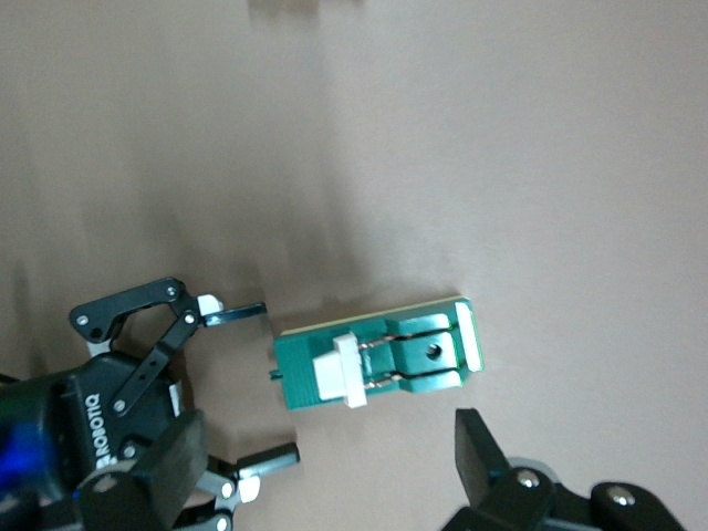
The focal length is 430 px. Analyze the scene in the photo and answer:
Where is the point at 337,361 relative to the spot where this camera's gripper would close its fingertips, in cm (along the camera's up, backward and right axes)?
(0.9, -6.9, 0.0)

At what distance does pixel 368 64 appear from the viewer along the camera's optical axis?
27.6cm

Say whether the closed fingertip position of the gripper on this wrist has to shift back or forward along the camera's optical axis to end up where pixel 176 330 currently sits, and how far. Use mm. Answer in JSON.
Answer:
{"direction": "forward", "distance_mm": 79}

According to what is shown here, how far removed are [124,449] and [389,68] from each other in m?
0.277

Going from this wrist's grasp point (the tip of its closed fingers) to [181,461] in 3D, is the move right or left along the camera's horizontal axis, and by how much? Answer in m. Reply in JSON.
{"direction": "left", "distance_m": 0.043}

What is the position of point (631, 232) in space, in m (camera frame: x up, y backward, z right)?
(0.022, -0.274, 0.177)

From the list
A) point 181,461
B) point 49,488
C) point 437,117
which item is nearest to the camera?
point 181,461

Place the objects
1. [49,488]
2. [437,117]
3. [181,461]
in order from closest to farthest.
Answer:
1. [181,461]
2. [49,488]
3. [437,117]

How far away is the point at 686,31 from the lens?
0.888 feet

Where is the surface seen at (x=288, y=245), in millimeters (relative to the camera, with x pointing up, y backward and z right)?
(14, -279, -45)

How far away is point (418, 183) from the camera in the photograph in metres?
0.276

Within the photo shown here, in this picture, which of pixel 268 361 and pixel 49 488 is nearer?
pixel 49 488

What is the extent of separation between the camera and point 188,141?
28.0cm

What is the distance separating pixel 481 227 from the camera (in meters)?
0.276

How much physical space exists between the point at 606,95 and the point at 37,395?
37.6 cm

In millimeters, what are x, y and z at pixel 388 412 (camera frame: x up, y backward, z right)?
(-95, -280, 21)

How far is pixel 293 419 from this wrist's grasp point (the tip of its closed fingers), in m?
0.128

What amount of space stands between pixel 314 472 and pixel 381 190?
0.190 m

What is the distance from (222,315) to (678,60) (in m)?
0.329

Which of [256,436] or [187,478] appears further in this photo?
[256,436]

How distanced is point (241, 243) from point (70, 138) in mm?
135

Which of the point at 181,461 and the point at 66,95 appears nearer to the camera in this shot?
the point at 181,461

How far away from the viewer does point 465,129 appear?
275mm

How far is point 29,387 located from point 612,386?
344 mm

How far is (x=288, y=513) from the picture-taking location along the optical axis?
0.927 feet

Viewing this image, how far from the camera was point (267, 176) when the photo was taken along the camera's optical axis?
0.914ft

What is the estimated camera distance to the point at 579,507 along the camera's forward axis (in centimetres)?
10.0
